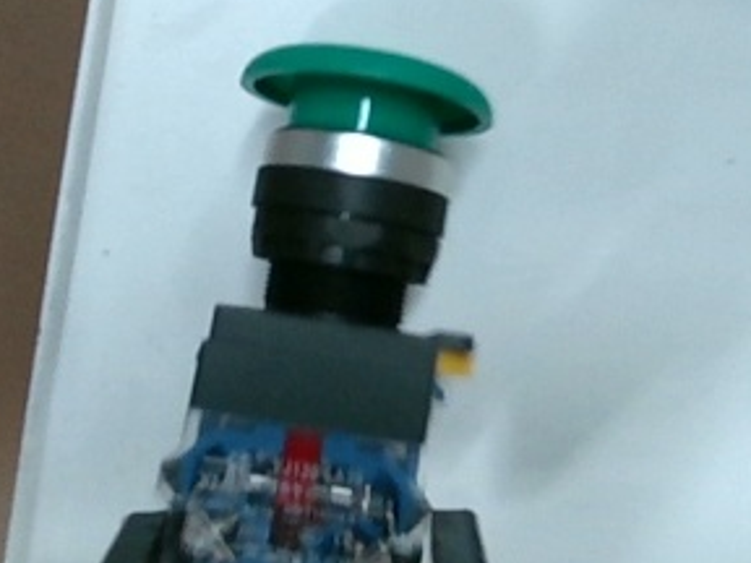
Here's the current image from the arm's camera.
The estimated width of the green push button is 1.4 centimetres.
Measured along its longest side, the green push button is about 4.4 centimetres.
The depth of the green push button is 17.5 centimetres.
